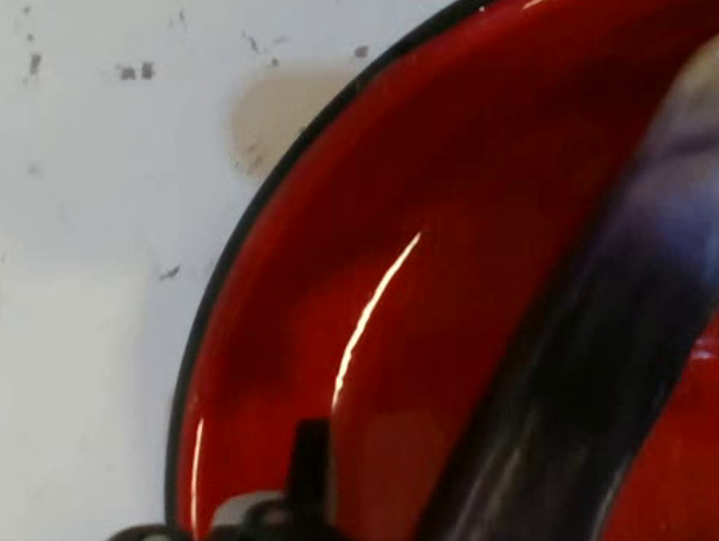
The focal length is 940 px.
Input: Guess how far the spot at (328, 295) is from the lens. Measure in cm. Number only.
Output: 21.9
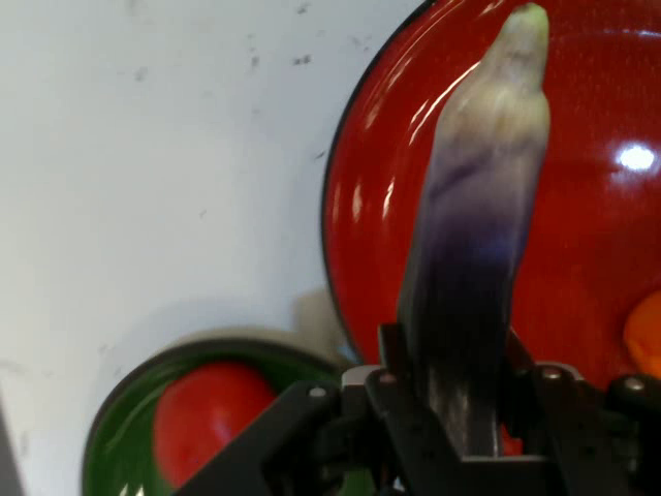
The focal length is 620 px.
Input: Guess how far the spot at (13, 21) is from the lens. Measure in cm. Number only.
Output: 36.3
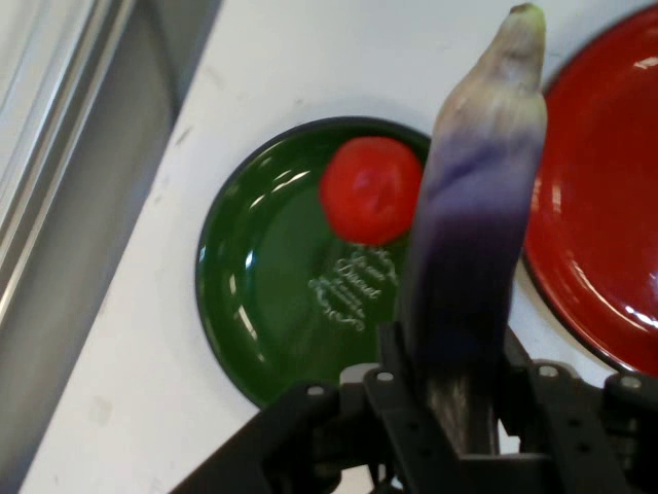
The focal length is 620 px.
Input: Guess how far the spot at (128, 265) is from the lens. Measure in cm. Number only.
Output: 50.3
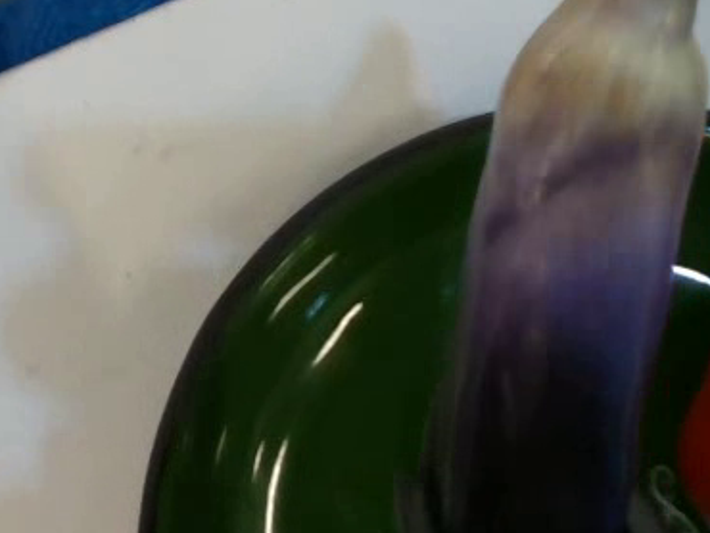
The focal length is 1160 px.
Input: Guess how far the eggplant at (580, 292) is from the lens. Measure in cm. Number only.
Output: 14.3
